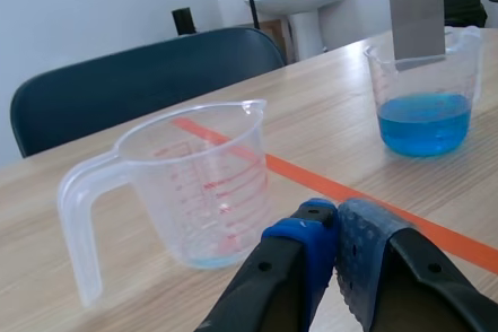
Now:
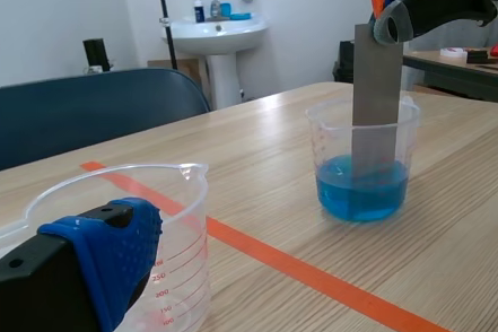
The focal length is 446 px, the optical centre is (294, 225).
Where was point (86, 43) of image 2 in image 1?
[174, 13]
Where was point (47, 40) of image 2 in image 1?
[141, 14]
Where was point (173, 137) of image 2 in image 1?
[250, 91]
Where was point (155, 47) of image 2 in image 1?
[239, 12]
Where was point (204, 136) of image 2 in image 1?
[279, 88]
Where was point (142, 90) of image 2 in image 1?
[222, 50]
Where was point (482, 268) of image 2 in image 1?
out of view
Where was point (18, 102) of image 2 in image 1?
[115, 68]
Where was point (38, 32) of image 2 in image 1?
[133, 7]
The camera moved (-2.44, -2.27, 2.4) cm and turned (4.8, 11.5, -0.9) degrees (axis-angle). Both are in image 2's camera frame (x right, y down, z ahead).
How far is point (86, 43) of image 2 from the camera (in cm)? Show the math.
Match in image 1: (174, 13)
Lens distortion: small
With the camera's turn undone = (174, 13) rotated by (-4.8, -11.5, 0.9) degrees = (81, 40)
Disparity in x = 81 - 86 = -5 px, too small to triangulate
Depth ≈ 194.1 cm
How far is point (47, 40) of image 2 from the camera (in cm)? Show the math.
Match in image 1: (141, 14)
Lens distortion: small
With the camera's turn undone = (141, 14) rotated by (-4.8, -11.5, 0.9) degrees = (44, 38)
Disparity in x = 44 - 47 = -3 px, too small to triangulate
Depth ≈ 208.7 cm
